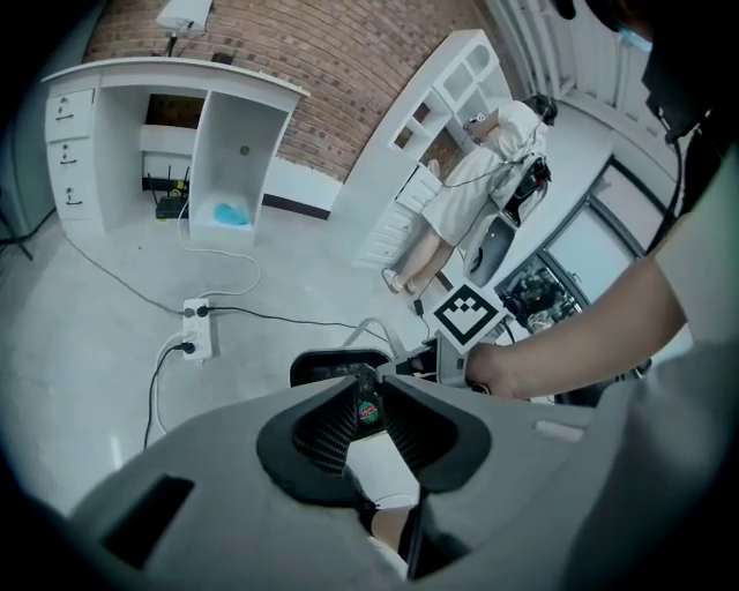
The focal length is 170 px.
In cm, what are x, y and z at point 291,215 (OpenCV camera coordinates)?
(-64.3, -57.9, 120.9)

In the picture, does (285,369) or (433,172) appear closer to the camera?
(285,369)

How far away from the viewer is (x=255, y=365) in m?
0.481

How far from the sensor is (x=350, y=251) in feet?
3.872

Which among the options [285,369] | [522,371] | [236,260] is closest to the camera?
[522,371]

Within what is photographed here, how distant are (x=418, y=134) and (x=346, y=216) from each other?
87.2 centimetres

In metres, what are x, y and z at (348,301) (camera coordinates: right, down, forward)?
(-0.145, 0.063, 0.934)

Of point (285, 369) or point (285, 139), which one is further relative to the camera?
point (285, 139)

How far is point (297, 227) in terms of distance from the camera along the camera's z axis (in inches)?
44.81

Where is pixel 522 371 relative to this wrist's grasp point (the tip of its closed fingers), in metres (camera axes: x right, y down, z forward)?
(0.137, 0.026, 0.022)

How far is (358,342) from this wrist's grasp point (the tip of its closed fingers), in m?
0.709

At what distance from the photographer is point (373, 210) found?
1010 millimetres

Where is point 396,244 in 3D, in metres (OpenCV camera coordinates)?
(0.153, -0.326, 1.202)

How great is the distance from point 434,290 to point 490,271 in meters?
0.831

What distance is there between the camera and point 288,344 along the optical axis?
59.6 centimetres

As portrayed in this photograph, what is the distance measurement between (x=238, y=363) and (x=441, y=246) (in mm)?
1225

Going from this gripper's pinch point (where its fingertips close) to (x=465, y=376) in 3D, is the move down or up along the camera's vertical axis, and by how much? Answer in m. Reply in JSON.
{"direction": "down", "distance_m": 0.036}

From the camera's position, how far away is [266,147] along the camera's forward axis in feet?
2.461

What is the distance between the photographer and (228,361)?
43.2 cm

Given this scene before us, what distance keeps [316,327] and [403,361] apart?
0.592 m

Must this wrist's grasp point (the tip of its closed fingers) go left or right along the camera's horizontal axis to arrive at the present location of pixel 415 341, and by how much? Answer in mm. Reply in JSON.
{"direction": "right", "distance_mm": 238}

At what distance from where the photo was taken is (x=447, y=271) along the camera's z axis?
2.011 m

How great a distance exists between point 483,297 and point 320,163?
1436 mm

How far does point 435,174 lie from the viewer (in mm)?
1283

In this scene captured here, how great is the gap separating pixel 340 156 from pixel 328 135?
0.183 meters

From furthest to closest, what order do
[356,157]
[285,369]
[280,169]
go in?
[356,157], [280,169], [285,369]

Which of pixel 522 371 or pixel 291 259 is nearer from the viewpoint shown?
pixel 522 371
